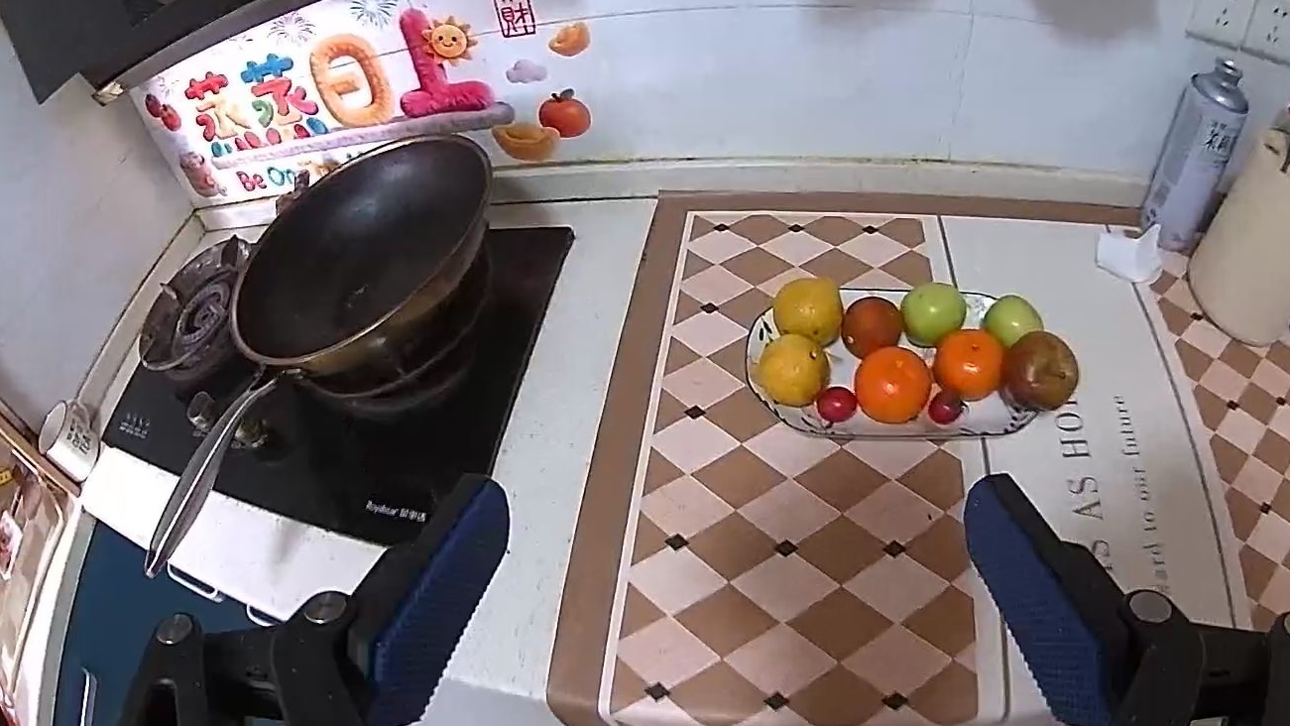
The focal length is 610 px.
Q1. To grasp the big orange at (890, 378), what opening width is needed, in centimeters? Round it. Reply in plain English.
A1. Side to side, the width of the big orange at (890, 378) is about 6 centimeters.

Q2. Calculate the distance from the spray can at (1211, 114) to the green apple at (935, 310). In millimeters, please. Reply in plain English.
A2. The distance separating the spray can at (1211, 114) and the green apple at (935, 310) is roughly 407 millimeters.

